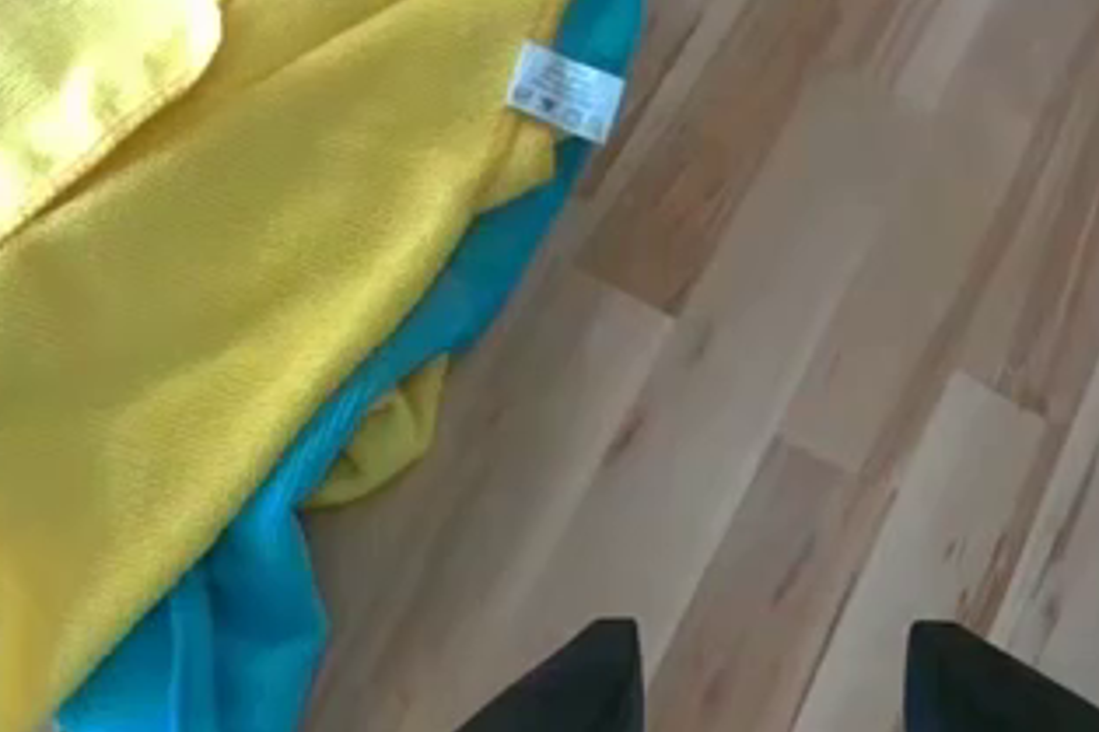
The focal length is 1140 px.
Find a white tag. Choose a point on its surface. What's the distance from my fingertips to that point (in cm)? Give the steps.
Where the fingertips would meet: pixel (789, 681), depth ≈ 11.0 cm
White tag: pixel (561, 89), depth ≈ 34.2 cm
Forward = object depth - fingertip depth = 34.2 - 11.0 = 23.2 cm
Right of the fingertips ≈ -4.7 cm
Down from the fingertips ≈ -13.8 cm
Total distance = √(forward² + right² + down²) = √(23.2² + (-4.7)² + (-13.8)²) = 27.4 cm
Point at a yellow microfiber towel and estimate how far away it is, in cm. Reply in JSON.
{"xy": [134, 180], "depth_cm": 28.8}
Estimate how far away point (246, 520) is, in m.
0.30
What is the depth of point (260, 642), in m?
0.30
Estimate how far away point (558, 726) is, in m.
0.08
